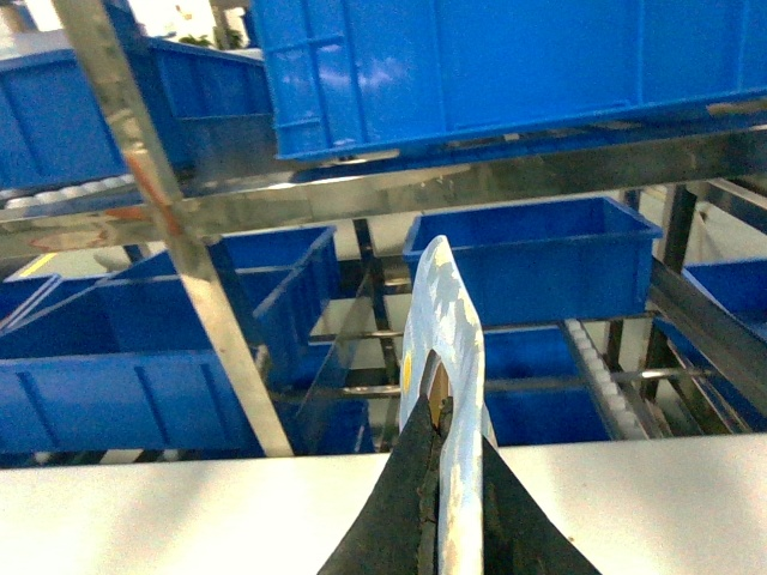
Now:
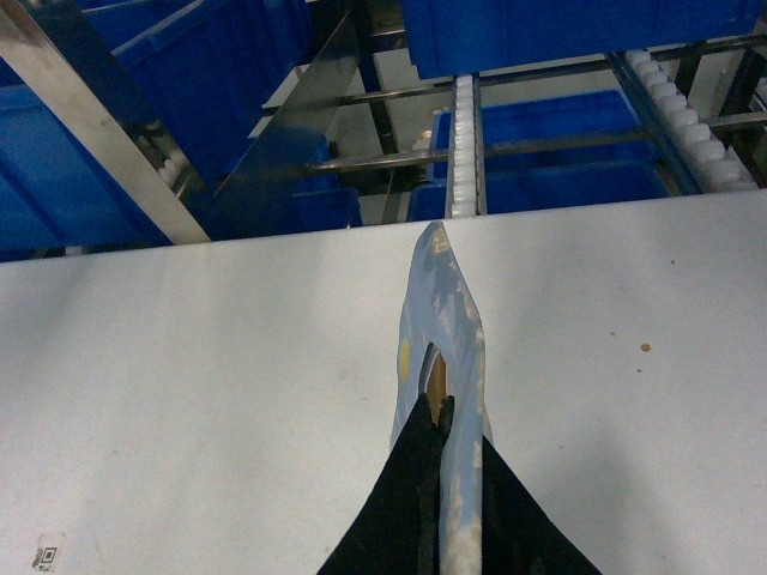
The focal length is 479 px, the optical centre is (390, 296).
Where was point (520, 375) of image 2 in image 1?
hidden
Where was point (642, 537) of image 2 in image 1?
out of view
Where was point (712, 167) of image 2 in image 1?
[618, 414]
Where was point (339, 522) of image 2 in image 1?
out of view
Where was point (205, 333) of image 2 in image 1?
[295, 523]
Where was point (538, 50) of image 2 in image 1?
[506, 315]
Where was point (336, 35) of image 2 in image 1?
[361, 289]
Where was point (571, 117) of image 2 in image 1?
[535, 345]
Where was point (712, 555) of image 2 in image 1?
out of view
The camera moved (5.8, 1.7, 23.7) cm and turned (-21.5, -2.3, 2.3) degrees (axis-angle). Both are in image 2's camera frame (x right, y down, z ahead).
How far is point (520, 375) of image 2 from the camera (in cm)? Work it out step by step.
Match in image 1: hidden, so can't triangulate
Depth by eye ≈ 27.4 cm
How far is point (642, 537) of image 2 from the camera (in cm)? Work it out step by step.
Match in image 1: out of view, so can't triangulate
Depth by eye ≈ 21.8 cm
